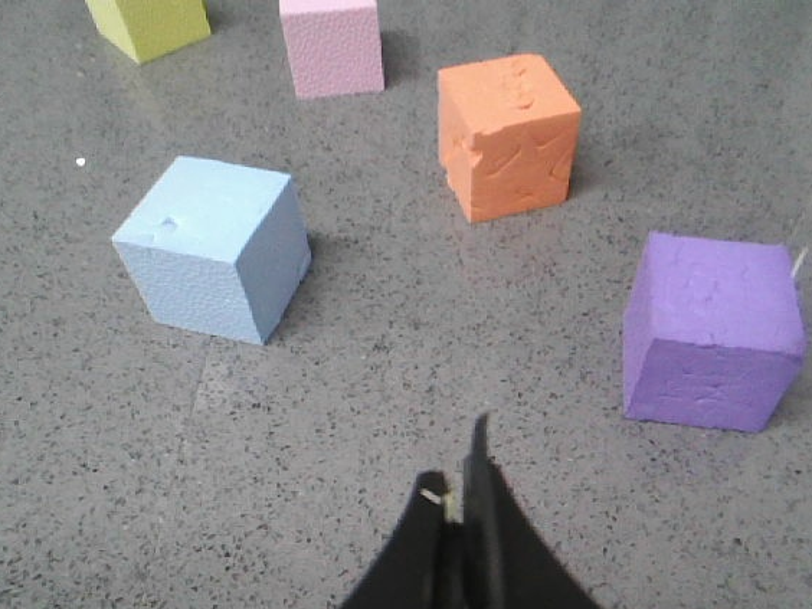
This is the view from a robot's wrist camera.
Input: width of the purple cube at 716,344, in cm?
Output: About 8.0 cm, judging by the image.
